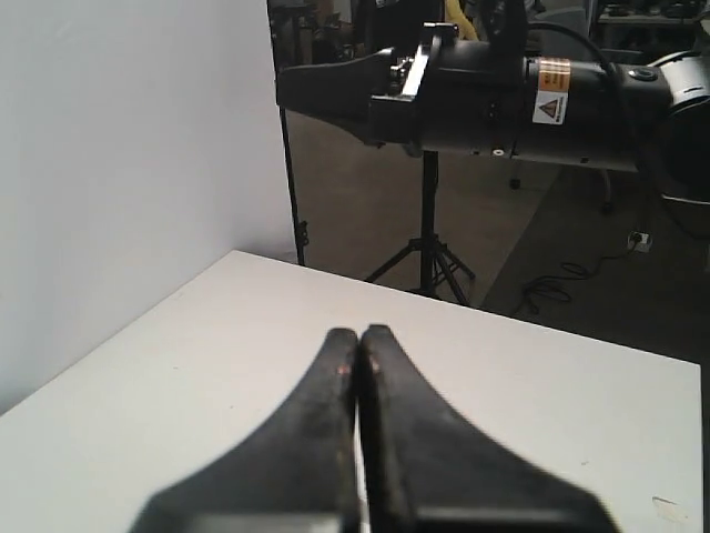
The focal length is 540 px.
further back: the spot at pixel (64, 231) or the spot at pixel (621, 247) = the spot at pixel (621, 247)
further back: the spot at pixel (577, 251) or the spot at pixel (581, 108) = the spot at pixel (577, 251)
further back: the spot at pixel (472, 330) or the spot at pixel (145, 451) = the spot at pixel (472, 330)
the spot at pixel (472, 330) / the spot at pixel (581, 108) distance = 17 in
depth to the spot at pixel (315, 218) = 104 in
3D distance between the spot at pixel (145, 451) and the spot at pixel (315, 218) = 82 in
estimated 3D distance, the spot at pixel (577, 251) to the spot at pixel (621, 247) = 8 in
